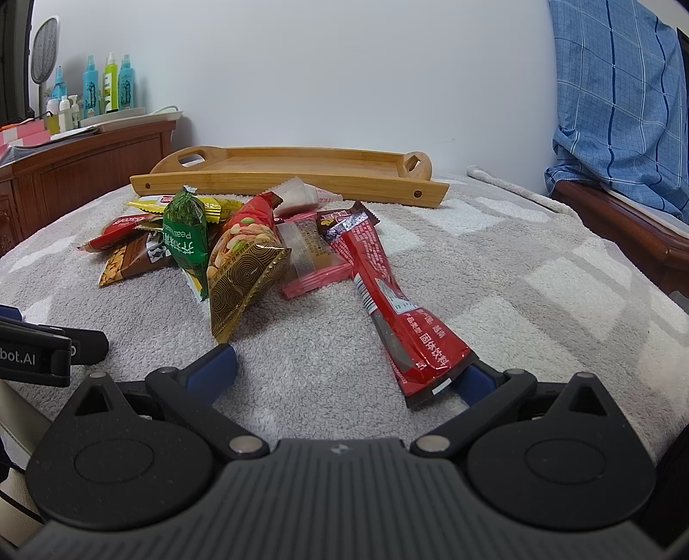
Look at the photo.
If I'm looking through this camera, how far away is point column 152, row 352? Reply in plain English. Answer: 14.9 cm, roughly.
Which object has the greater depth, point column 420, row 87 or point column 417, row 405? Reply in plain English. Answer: Point column 420, row 87 is the more distant one.
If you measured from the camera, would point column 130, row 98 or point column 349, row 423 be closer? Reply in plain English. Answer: Point column 349, row 423, by the look of it.
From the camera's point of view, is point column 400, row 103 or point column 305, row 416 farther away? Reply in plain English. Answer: Looks like point column 400, row 103.
